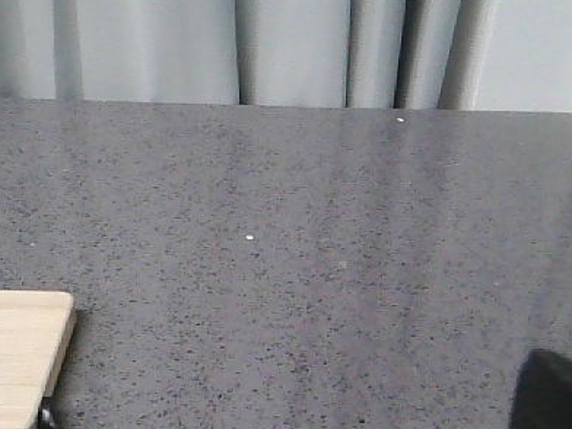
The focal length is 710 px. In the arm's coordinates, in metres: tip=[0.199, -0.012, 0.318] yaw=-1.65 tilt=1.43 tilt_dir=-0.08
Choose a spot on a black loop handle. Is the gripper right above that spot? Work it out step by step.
Black loop handle: pixel (50, 428)
Where the gripper would land: below the picture
Offset right in the picture ~ -0.104 m
Offset up in the picture ~ 0.170 m
Picture right, in the arm's axes = (cos(yaw), sin(yaw)) = (cos(-1.65), sin(-1.65)) = (-0.079, -0.997)
Picture up, in the arm's axes = (-sin(yaw), cos(yaw)) = (0.997, -0.079)
Move = offset right * picture right + offset up * picture up = -0.104 * (-0.079, -0.997) + 0.170 * (0.997, -0.079) = (0.178, 0.090) m
Target = tip + move = (0.199, -0.012) + (0.178, 0.090) = (0.377, 0.078) m
Distance to move = sqrt(0.178**2 + 0.090**2) = 0.199 m
Lined up (within 0.02 m)? 0.199 >= 0.02, so no
